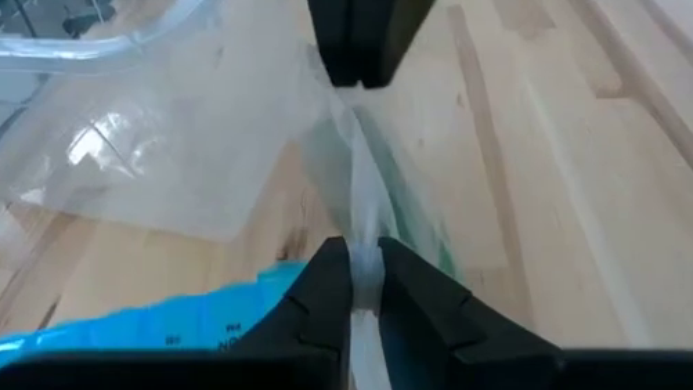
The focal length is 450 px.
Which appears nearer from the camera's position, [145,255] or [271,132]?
[145,255]

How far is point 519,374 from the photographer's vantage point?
0.151ft

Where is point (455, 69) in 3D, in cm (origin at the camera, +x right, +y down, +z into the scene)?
(8.9, -10.3, 37.4)

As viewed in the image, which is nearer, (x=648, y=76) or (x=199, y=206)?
(x=199, y=206)

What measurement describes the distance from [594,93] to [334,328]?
341 mm

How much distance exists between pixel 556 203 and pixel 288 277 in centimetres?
17.1

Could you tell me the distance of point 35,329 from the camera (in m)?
0.252

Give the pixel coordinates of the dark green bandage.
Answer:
[410,224]

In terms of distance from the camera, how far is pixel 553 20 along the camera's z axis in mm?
407

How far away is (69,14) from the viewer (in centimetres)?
41.0

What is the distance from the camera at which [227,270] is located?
0.266 metres

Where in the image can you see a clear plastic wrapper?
[353, 179]

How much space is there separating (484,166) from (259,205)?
0.151 metres

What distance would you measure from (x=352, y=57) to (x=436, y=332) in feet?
0.139

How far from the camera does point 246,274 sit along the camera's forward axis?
26.3 centimetres

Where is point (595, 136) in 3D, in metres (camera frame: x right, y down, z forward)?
(0.166, -0.039, 0.308)

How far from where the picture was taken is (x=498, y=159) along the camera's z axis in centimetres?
30.3

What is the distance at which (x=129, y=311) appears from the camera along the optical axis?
0.198m

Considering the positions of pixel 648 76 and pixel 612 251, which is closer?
pixel 612 251
